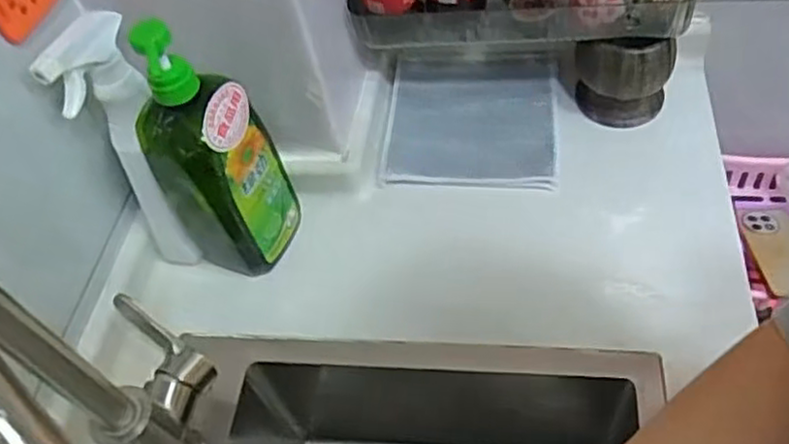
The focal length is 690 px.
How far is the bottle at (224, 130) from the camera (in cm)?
61.3
